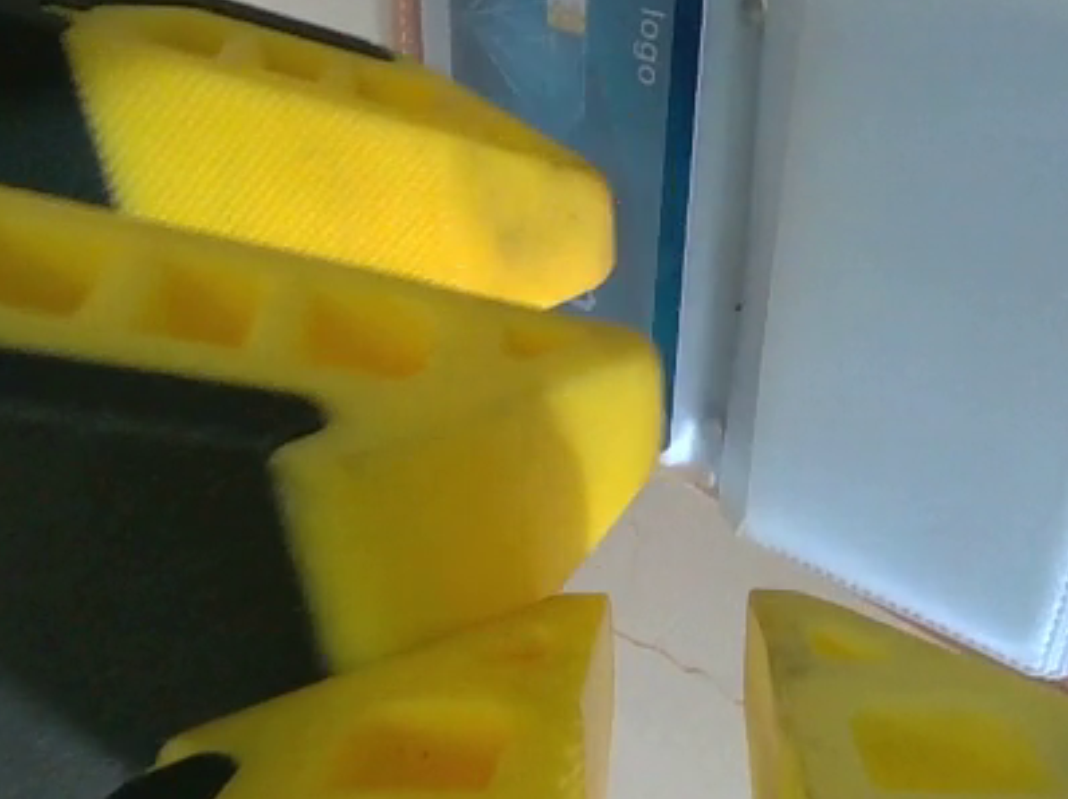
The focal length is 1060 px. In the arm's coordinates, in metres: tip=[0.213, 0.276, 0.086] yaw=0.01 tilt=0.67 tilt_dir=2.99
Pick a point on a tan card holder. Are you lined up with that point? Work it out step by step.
Tan card holder: pixel (1023, 296)
Going straight down, the gripper lands at: (971, 391)
Error right in the image ≈ 0.005 m
Error up in the image ≈ 0.015 m
Image right, in the arm's axes = (cos(yaw), sin(yaw)) = (cos(0.01), sin(0.01)) = (1.000, 0.010)
Image up, in the arm's axes = (-sin(yaw), cos(yaw)) = (-0.010, 1.000)
Move = error right * image right + error up * image up = 0.005 * (1.000, 0.010) + 0.015 * (-0.010, 1.000) = (0.005, 0.015) m
New position = tip + move = (0.213, 0.276) + (0.005, 0.015) = (0.218, 0.291) m
Distance to move = sqrt(0.005^2 + 0.015^2) = 0.016 m
Lined up (within 0.02 m)? 0.016 < 0.02, so yes
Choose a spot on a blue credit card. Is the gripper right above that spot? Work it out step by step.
Blue credit card: pixel (580, 28)
Going straight down, the gripper lands at: (971, 391)
Error right in the image ≈ -0.070 m
Error up in the image ≈ 0.041 m
Image right, in the arm's axes = (cos(yaw), sin(yaw)) = (cos(0.01), sin(0.01)) = (1.000, 0.010)
Image up, in the arm's axes = (-sin(yaw), cos(yaw)) = (-0.010, 1.000)
Move = error right * image right + error up * image up = -0.070 * (1.000, 0.010) + 0.041 * (-0.010, 1.000) = (-0.070, 0.040) m
New position = tip + move = (0.213, 0.276) + (-0.070, 0.040) = (0.143, 0.316) m
Distance to move = sqrt((-0.070)^2 + 0.040^2) = 0.081 m
Lined up (within 0.02 m)? 0.081 >= 0.02, so no
